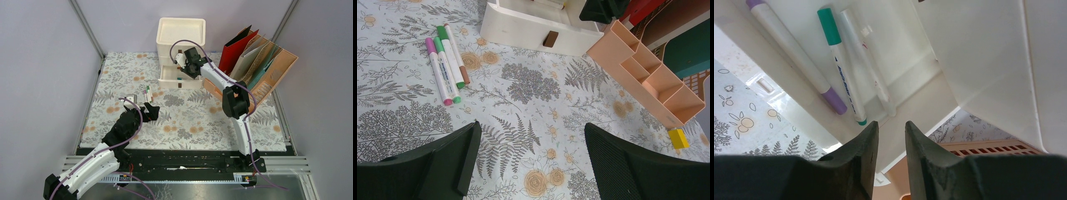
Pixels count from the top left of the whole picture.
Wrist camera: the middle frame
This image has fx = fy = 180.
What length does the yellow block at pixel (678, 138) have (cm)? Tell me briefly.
5.3 centimeters, roughly.
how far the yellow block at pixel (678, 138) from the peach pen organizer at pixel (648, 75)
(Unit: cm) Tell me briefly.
~19.2 centimeters
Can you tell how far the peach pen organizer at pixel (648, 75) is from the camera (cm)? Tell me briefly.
Depth: 45.9 centimeters.
